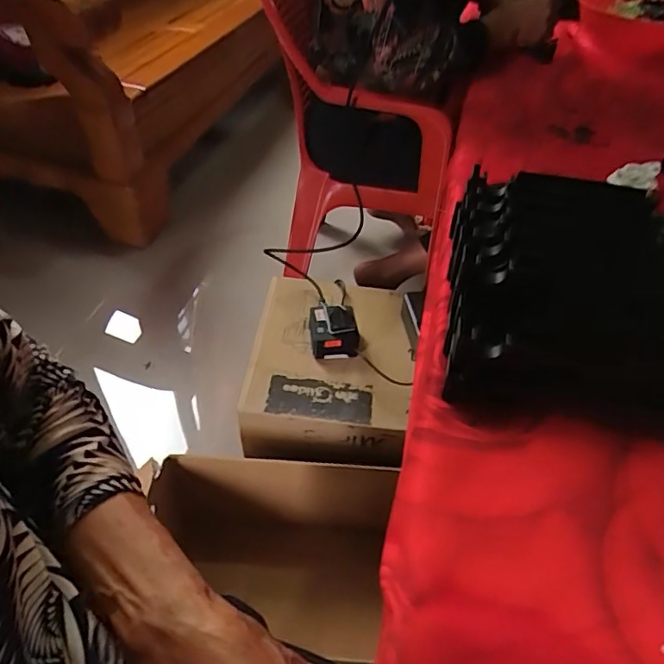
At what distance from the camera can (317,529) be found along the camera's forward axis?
0.849 metres

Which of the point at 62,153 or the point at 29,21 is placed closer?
the point at 29,21

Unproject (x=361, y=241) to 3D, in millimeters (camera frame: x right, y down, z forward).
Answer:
(77, -234, 1386)

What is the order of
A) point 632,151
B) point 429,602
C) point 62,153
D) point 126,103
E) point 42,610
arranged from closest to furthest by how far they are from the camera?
1. point 42,610
2. point 429,602
3. point 632,151
4. point 126,103
5. point 62,153

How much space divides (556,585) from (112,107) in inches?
43.94

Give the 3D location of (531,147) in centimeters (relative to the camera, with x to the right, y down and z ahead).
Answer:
(28.9, -26.7, 77.9)

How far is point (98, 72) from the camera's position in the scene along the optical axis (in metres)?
1.013

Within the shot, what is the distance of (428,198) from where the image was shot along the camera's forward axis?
3.193 ft

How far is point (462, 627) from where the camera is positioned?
0.304m

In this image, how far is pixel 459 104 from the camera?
37.93 inches

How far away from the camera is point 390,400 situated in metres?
0.815

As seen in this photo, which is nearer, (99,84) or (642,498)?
(642,498)

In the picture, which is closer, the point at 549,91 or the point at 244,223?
the point at 549,91

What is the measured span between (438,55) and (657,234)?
47.3cm

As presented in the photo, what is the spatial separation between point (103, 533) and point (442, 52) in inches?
30.49

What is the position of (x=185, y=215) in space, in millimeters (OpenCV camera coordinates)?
(-492, -393, 1811)

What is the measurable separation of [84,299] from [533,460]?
4.661 ft

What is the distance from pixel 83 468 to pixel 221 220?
1448 mm

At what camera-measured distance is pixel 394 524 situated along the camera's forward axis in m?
0.379

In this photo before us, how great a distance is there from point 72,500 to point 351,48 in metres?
0.768

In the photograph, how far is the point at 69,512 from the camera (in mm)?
314

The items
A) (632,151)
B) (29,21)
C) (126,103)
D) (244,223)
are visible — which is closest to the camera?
(632,151)

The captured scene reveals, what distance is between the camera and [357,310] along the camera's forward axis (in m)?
0.950
